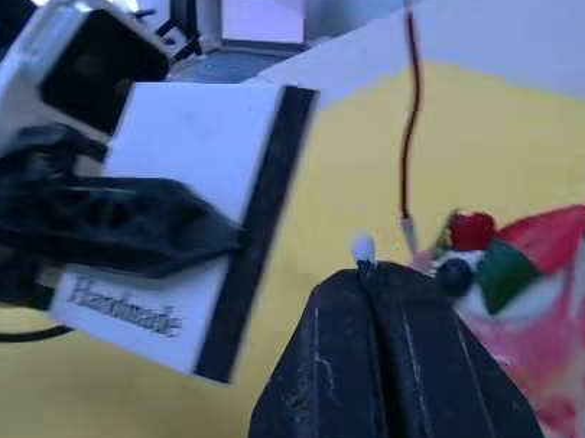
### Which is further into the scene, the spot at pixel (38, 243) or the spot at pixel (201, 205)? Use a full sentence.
In this photo, of the spot at pixel (38, 243) and the spot at pixel (201, 205), the more distant one is the spot at pixel (38, 243).

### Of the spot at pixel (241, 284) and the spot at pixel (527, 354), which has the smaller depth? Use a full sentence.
Between the spot at pixel (241, 284) and the spot at pixel (527, 354), the one more in the foreground is the spot at pixel (241, 284).

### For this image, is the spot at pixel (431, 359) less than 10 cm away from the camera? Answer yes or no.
yes

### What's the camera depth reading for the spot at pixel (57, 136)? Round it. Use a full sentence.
The distance between the lens and the spot at pixel (57, 136) is 18 cm.

